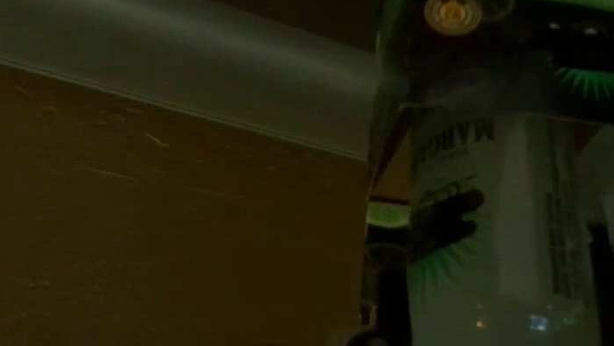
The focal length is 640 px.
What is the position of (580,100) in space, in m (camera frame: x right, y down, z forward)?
(0.073, -0.020, 0.168)

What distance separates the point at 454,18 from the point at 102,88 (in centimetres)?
26.6

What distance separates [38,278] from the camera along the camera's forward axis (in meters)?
0.368

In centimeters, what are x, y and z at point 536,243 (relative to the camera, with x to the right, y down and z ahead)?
(5.5, 1.7, 14.8)

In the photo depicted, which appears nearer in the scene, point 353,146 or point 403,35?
point 403,35

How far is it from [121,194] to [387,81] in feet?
0.830

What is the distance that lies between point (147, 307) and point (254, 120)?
128 millimetres

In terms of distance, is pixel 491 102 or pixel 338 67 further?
pixel 338 67

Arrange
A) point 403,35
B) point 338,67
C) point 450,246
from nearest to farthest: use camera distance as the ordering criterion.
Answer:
1. point 450,246
2. point 403,35
3. point 338,67

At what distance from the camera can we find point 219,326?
1.246 ft

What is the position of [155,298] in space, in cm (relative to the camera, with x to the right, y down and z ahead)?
(-8.7, 7.3, 37.9)

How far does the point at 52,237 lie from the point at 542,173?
30.1 cm

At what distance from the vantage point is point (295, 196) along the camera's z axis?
1.397 ft

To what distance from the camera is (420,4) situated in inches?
7.25

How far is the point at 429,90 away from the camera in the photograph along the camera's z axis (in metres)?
0.171

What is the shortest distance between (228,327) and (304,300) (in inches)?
1.94

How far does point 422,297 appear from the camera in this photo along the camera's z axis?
15.3cm

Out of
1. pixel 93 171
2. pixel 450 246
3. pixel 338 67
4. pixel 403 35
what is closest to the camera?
pixel 450 246

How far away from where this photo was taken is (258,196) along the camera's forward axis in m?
0.420

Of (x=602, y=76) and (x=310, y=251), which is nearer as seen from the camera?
(x=602, y=76)

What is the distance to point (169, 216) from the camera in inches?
15.79

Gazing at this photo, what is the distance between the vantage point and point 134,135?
1.366 feet

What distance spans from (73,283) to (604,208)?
294mm
